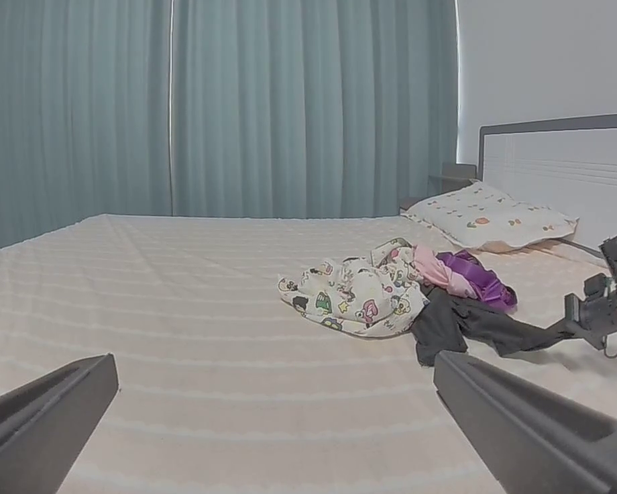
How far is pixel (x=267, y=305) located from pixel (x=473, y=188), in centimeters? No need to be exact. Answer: About 125 cm
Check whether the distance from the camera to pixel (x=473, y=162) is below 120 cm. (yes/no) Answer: No
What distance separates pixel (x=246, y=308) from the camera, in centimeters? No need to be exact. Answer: About 72 cm
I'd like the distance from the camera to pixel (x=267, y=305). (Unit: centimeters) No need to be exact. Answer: About 74 cm
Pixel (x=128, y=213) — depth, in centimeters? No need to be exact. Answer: About 194 cm
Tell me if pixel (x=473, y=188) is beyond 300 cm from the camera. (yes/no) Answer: No
